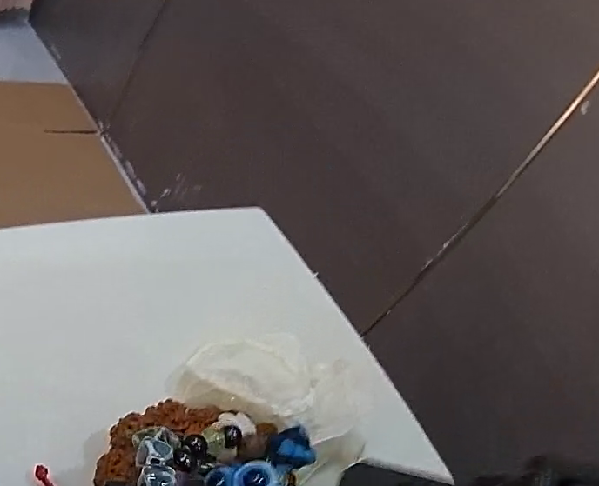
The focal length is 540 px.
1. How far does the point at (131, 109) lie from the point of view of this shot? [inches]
About 41.2 in.
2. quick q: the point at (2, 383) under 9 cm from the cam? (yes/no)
No.
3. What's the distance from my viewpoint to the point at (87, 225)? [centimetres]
About 24.6 cm.
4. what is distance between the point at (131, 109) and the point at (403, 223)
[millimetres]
About 649 mm.
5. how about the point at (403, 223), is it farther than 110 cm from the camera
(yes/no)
No.
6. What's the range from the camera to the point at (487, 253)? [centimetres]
About 59.2 cm.
